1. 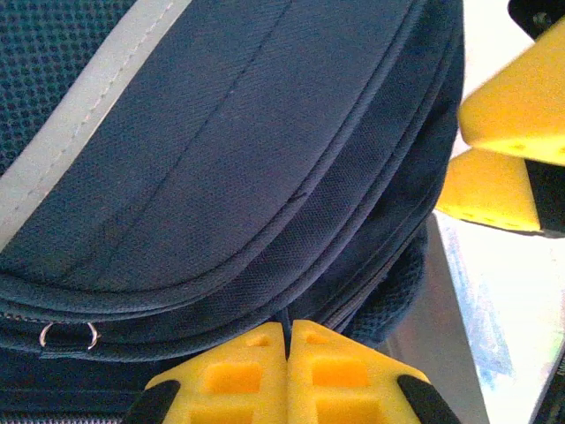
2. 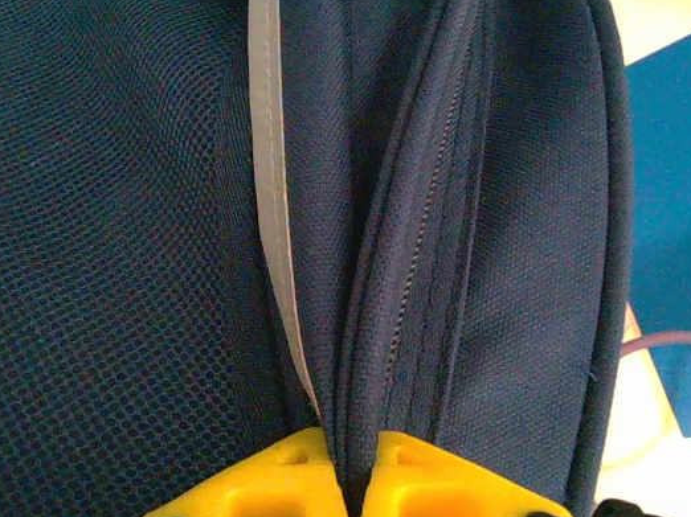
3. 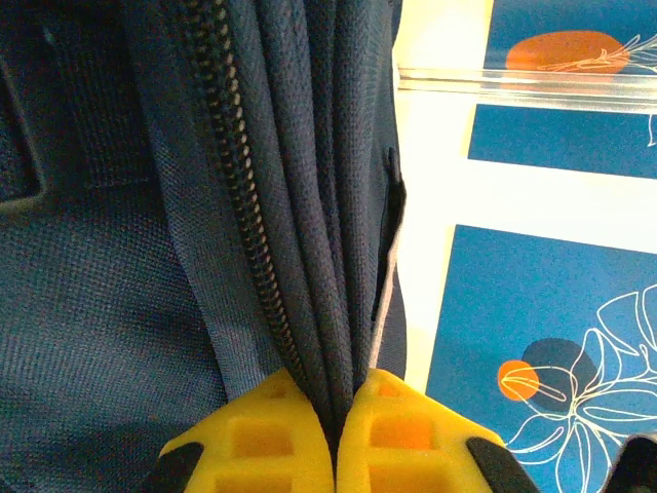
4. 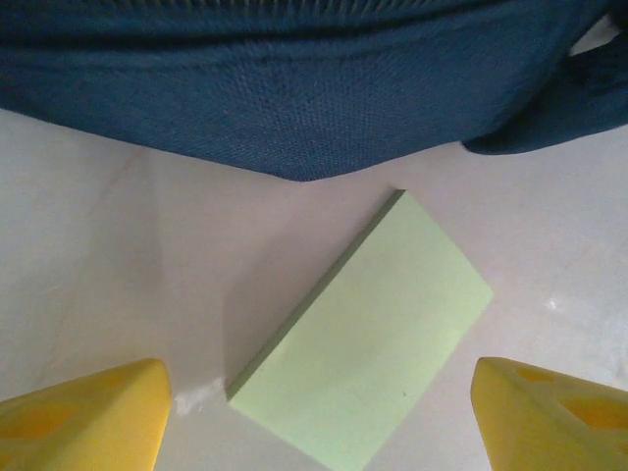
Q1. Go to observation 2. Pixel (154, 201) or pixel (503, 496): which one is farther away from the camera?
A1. pixel (154, 201)

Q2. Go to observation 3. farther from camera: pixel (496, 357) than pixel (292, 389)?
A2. yes

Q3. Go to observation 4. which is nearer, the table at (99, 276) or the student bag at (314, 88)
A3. the student bag

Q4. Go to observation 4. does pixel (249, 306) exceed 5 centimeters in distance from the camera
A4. yes

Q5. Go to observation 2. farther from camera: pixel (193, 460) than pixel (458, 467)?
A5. yes

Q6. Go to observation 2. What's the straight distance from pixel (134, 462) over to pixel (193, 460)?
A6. about 1.1 centimeters

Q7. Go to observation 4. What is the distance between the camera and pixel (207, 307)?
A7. about 10.0 centimeters

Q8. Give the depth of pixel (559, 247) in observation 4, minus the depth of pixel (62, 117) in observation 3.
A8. 7.6 centimeters

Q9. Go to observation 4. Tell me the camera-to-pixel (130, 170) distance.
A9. about 8.8 centimeters

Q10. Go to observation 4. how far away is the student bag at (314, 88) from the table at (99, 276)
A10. about 6.7 centimeters

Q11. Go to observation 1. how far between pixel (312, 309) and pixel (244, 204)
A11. about 5.6 centimeters

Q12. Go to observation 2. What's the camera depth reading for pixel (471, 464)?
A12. about 7.6 centimeters

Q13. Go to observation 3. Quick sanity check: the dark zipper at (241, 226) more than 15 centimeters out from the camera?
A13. no

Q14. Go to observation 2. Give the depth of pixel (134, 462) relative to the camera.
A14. about 9.5 centimeters

